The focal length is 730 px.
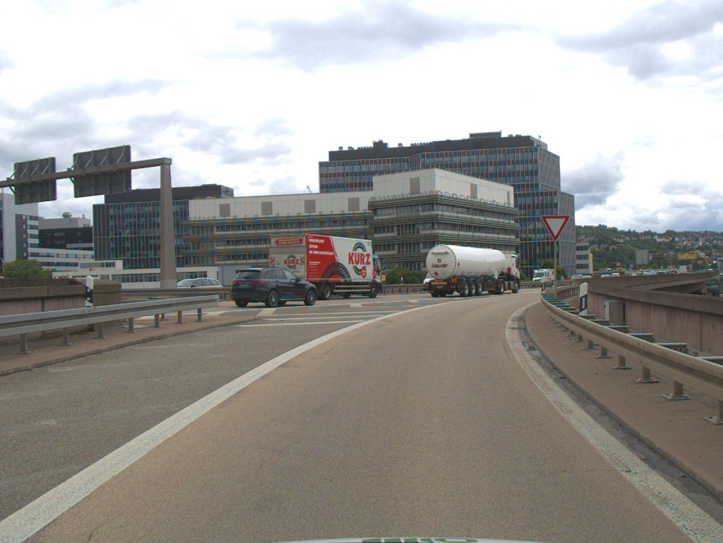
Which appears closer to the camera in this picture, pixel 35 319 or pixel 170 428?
pixel 170 428

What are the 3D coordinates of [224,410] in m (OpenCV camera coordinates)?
(-1.52, 1.47, 8.16)

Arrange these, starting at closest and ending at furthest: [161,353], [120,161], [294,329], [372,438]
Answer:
[372,438] < [161,353] < [294,329] < [120,161]

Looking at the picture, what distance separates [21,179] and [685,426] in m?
44.2

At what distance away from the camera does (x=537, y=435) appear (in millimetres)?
7018

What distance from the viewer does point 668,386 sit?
9.15m

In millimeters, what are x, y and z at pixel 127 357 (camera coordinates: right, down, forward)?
(-4108, 1430, 12948)

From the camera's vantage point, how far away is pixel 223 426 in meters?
7.29

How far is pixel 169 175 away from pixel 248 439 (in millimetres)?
33332

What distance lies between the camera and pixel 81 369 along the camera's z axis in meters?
11.3

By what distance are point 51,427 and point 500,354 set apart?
28.3 ft

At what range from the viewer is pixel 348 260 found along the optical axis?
145ft

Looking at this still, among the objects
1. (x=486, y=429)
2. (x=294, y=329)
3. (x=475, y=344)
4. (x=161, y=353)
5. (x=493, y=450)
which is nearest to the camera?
(x=493, y=450)

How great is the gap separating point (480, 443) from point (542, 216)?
15433mm

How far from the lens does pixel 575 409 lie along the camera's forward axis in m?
8.39

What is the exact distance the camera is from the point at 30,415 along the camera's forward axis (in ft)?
25.7

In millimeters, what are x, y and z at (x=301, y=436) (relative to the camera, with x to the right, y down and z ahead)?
(-567, 1481, 6919)

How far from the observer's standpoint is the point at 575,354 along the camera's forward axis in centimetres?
1298

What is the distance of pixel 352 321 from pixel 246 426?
15.2 metres

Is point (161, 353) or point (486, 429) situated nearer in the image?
point (486, 429)

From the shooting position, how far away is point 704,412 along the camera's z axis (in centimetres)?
759

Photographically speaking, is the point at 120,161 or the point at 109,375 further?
the point at 120,161

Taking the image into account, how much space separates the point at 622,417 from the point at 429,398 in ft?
7.67
